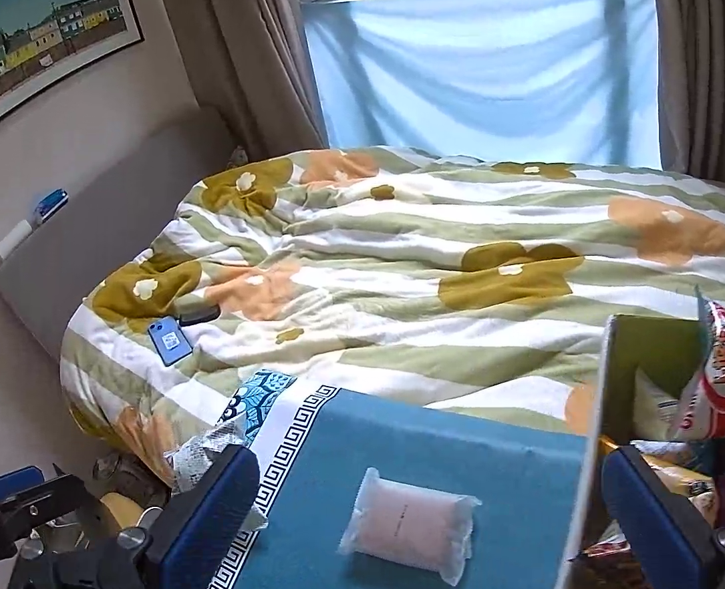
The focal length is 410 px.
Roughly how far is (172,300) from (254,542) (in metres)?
0.746

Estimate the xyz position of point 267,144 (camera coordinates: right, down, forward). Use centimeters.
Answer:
(-37.4, -57.2, 147.6)

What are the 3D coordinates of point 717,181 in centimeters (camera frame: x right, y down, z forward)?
(101.9, -37.3, 84.2)

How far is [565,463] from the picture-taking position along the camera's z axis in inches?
11.37

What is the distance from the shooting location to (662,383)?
9.08 inches

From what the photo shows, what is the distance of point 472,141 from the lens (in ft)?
4.397

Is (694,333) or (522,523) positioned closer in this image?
(694,333)

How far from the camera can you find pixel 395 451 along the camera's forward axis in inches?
14.04

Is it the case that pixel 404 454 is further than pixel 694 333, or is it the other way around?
pixel 404 454

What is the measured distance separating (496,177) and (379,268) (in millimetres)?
419

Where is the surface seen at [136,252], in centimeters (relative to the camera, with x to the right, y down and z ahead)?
(-71.1, -14.5, 114.6)

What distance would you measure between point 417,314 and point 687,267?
21.21 inches

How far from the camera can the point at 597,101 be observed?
1064 millimetres

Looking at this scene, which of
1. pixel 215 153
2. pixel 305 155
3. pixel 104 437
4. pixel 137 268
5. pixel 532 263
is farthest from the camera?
pixel 215 153

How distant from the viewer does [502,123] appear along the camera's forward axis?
125.5 centimetres

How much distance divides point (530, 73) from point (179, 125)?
1.240 meters

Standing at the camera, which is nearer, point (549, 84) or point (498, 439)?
point (498, 439)

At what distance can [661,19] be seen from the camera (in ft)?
2.228

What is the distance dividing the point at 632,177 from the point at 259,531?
113.2 cm

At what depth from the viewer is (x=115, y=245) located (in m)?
1.094

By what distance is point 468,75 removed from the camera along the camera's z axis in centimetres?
120.3

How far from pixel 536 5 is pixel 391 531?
1.372 metres

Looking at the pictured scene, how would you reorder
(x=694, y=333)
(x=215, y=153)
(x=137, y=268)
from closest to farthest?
(x=694, y=333), (x=137, y=268), (x=215, y=153)
